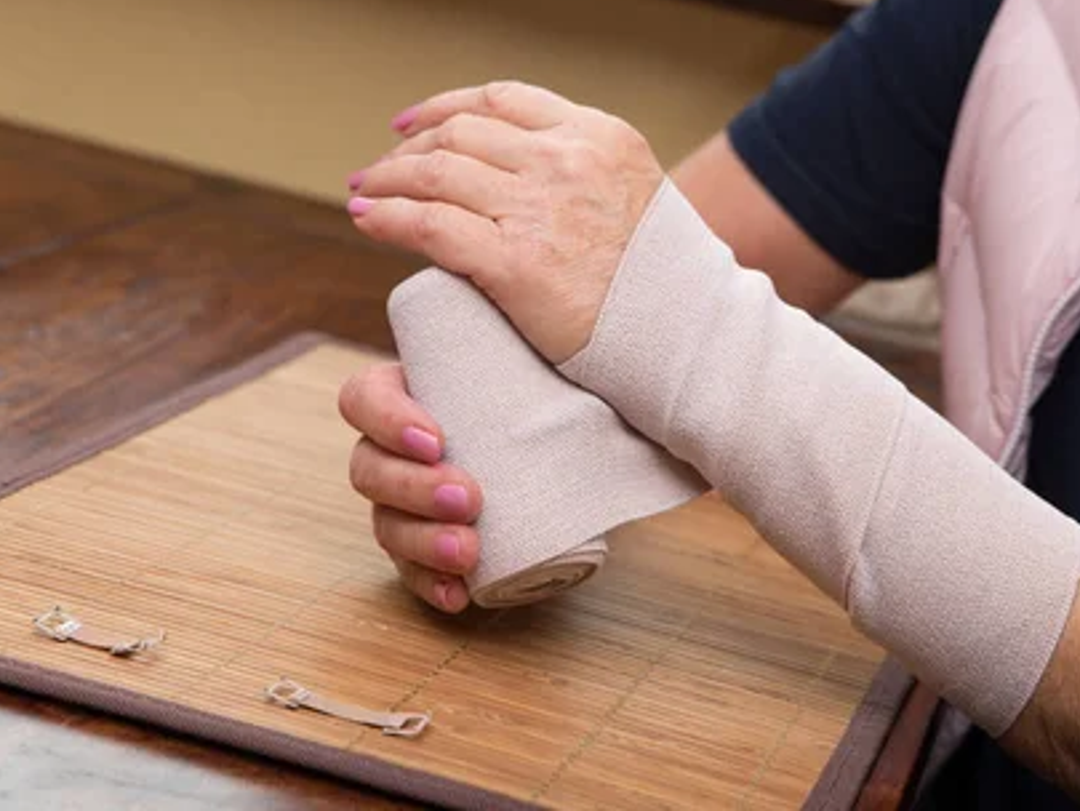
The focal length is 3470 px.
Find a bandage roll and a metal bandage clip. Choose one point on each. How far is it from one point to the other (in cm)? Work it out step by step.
Bandage roll: pixel (526, 444), depth ≈ 116.3 cm
Metal bandage clip: pixel (345, 710), depth ≈ 106.1 cm
Gap across the image ≈ 9.2 cm
Depth gap = 116.3 − 106.1 = 10.2 cm
Total distance = √(gap across the image² + depth gap²) = √(9.2² + 10.2²) = 13.7 cm
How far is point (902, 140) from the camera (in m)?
1.522
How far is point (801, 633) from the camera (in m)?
1.233
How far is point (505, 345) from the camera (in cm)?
117.1
